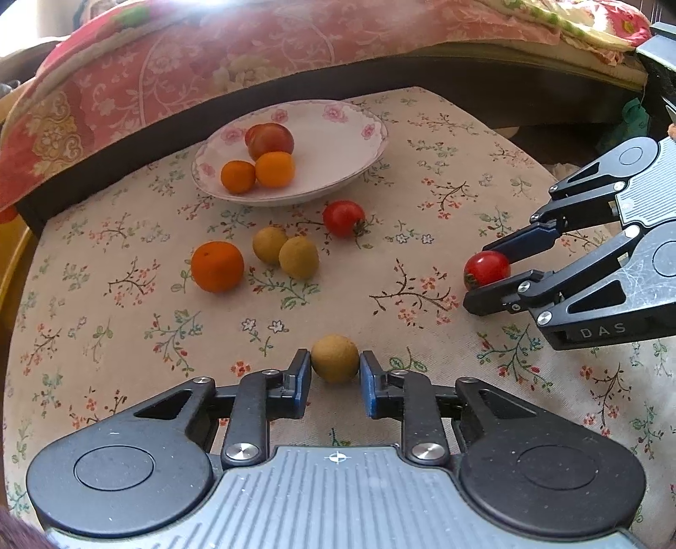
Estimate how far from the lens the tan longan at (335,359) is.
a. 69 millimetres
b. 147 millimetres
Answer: b.
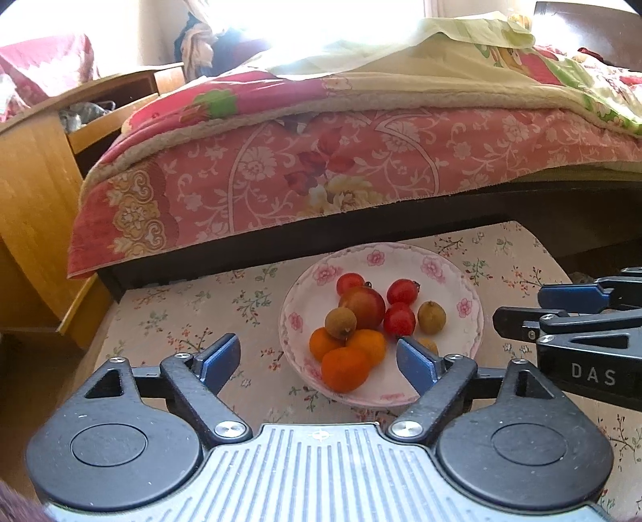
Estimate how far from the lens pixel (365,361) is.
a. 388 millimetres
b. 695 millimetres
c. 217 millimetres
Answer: c.
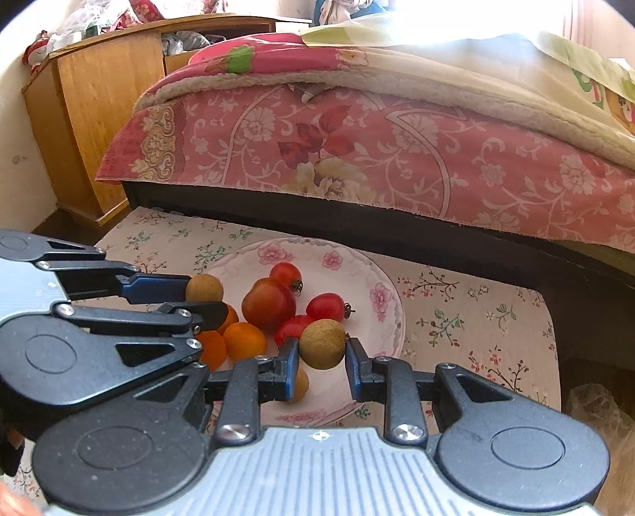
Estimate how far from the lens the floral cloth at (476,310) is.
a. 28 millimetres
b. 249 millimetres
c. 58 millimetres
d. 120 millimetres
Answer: b.
